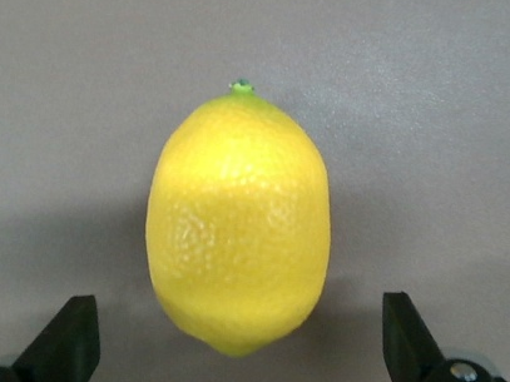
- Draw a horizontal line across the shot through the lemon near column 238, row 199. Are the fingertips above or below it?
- below
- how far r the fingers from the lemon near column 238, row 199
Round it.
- 4 centimeters
